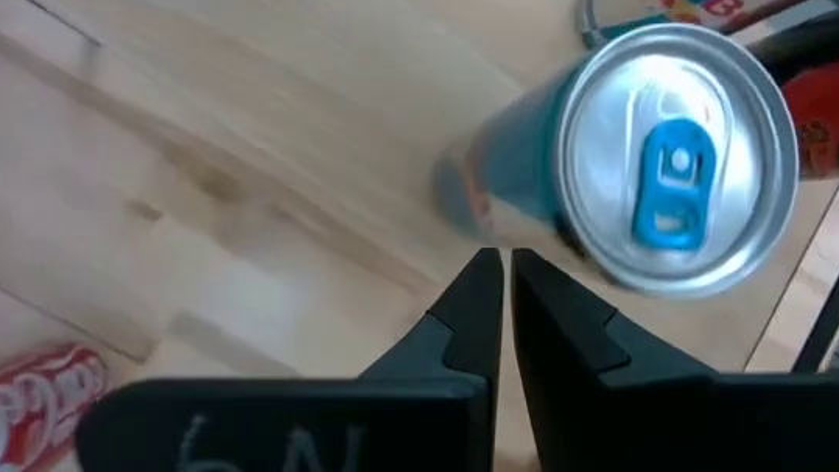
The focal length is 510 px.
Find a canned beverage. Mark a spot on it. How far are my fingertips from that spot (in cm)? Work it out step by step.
Where the fingertips would meet: at (517, 273), depth ≈ 10.9 cm
Canned beverage: at (634, 162), depth ≈ 9.4 cm
Forward = object depth - fingertip depth = 9.4 - 10.9 = -1.5 cm
Right of the fingertips ≈ 2.0 cm
Down from the fingertips ≈ -2.3 cm
Total distance = sqrt(forward^2 + right^2 + down^2) = sqrt((-1.5)^2 + 2.0^2 + (-2.3)^2) = 3.4 cm
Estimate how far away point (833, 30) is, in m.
0.17
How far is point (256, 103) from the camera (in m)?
0.20
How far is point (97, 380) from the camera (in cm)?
30.5
